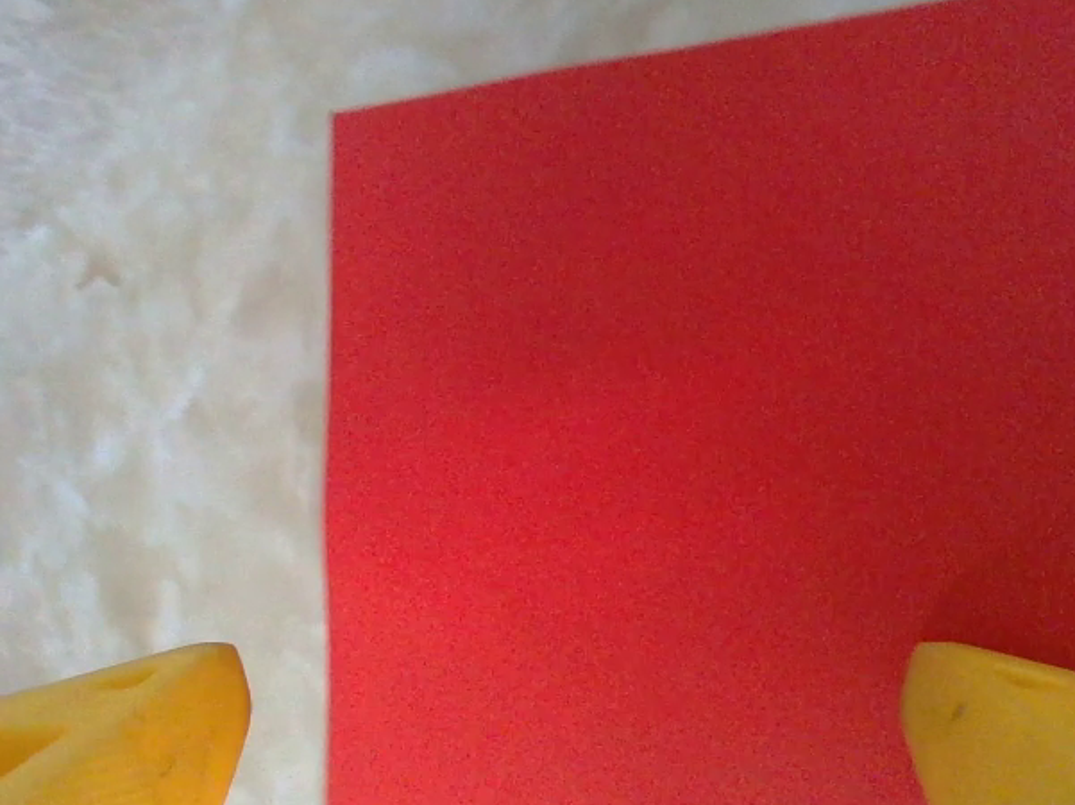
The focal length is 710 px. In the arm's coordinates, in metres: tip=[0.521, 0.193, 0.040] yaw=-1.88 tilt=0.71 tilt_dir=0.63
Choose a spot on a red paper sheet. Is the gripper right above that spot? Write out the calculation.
Red paper sheet: at (737, 392)
Spot straight below the gripper: (666, 623)
Offset right in the image ≈ 0.012 m
Offset up in the image ≈ 0.037 m
Image right, in the arm's axes = (cos(yaw), sin(yaw)) = (cos(-1.88), sin(-1.88)) = (-0.304, -0.953)
Image up, in the arm's axes = (-sin(yaw), cos(yaw)) = (0.953, -0.304)
Move = offset right · image right + offset up · image up = 0.012 · (-0.304, -0.953) + 0.037 · (0.953, -0.304) = (0.032, -0.023) m
Goal = tip + move = (0.521, 0.193) + (0.032, -0.023) = (0.553, 0.170) m
Length of the move = √(0.032² + (-0.023)²) = 0.039 m
Lined up (within 0.02 m)? 0.039 ≥ 0.02, so no
